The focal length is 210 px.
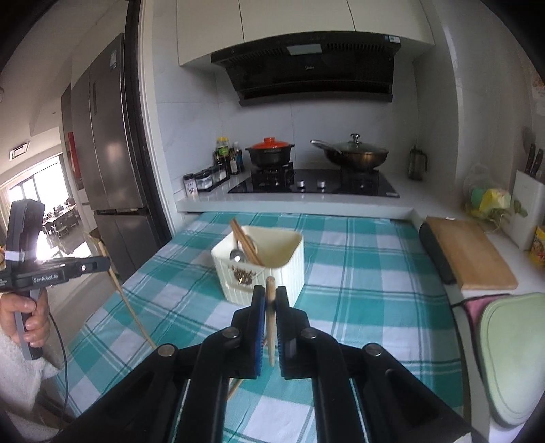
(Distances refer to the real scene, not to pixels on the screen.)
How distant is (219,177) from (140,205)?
18.47 inches

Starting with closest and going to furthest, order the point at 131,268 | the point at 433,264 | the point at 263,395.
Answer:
the point at 263,395 → the point at 433,264 → the point at 131,268

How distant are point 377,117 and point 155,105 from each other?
3.862ft

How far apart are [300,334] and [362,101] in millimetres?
1305

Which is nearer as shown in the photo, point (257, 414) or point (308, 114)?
point (257, 414)

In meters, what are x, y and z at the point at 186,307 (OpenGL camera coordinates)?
(-0.193, -0.169, -0.443)

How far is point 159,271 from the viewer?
57.4 cm

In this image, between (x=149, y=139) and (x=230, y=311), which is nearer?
(x=230, y=311)

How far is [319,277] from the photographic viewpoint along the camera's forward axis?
1.600ft

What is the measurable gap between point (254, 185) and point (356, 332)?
837 mm

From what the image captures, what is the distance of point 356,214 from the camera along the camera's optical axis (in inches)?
28.38

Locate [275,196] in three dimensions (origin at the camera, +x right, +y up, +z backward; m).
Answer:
(0.027, 0.161, -0.854)

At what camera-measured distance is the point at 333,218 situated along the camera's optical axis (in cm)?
74.3

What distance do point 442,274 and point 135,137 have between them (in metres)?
1.231

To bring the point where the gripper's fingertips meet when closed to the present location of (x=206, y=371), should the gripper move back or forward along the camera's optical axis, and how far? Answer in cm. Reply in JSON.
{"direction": "back", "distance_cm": 7.6}

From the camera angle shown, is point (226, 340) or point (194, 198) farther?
point (194, 198)

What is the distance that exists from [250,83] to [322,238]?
3.121 ft

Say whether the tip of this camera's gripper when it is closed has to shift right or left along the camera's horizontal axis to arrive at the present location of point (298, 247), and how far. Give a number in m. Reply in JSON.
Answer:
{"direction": "right", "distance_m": 0.055}

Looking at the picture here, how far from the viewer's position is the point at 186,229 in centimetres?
80.2

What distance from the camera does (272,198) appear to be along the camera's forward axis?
33.11 inches

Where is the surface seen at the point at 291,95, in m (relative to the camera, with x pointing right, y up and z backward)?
(0.129, 0.786, -0.986)

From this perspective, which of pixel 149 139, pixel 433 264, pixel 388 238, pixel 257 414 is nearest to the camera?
pixel 257 414

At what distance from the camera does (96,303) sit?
144.2 centimetres

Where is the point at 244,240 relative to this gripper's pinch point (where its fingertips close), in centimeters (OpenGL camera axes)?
(-5.6, 2.6, -33.6)

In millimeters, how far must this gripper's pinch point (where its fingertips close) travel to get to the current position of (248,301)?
309

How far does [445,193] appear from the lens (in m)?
0.676

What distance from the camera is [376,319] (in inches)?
13.95
